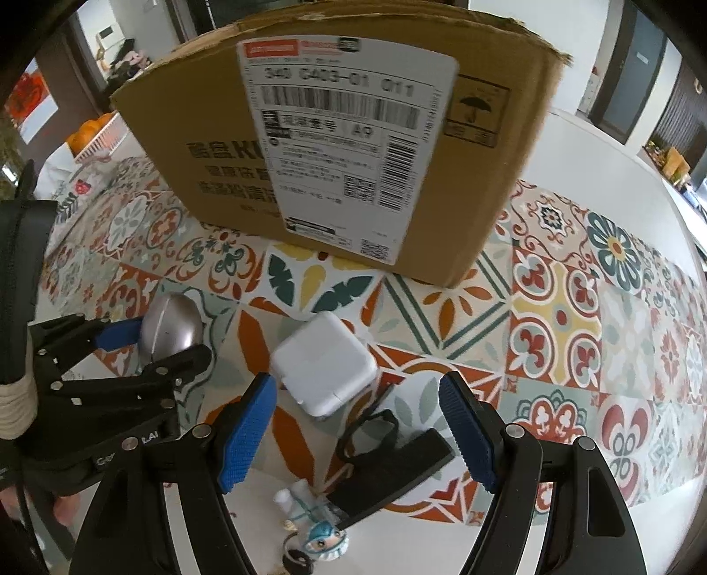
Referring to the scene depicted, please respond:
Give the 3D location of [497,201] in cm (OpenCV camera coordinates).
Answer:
(5.6, -4.1, 9.4)

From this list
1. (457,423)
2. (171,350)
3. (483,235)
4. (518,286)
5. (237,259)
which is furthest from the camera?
(237,259)

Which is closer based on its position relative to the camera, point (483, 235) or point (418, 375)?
point (483, 235)

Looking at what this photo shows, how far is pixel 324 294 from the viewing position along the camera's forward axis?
0.182m

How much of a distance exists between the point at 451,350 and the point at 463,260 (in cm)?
5.8

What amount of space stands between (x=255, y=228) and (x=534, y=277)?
0.215 meters

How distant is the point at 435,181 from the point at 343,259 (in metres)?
0.104

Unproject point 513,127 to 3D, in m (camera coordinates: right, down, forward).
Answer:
(0.049, -0.055, 0.061)

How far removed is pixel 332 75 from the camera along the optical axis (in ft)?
0.213

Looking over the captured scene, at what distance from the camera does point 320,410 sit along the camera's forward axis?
0.416 ft

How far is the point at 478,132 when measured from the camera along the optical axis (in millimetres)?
69

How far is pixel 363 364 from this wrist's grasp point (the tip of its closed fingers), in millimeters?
8

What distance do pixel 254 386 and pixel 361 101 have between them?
0.112 m

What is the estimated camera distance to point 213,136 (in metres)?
0.104

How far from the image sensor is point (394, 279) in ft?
0.600

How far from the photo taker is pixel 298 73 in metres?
0.066

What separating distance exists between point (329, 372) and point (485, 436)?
0.270 feet

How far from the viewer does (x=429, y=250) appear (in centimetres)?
14.2

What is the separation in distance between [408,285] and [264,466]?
151mm

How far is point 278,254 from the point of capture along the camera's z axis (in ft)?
0.647

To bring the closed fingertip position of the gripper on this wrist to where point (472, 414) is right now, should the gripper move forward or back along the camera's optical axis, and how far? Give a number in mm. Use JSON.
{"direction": "back", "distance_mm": 47}

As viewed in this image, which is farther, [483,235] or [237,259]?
[237,259]

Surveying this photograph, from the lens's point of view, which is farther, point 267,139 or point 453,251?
point 453,251

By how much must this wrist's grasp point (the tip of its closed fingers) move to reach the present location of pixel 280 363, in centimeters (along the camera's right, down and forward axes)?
(-4.1, -0.6, 0.7)

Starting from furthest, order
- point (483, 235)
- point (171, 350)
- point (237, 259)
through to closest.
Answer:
point (237, 259) > point (171, 350) > point (483, 235)

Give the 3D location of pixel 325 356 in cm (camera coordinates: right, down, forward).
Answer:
(-1.6, 2.6, 13.6)

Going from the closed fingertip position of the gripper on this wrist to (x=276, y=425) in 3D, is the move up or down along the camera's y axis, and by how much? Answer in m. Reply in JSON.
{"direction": "down", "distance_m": 0.037}
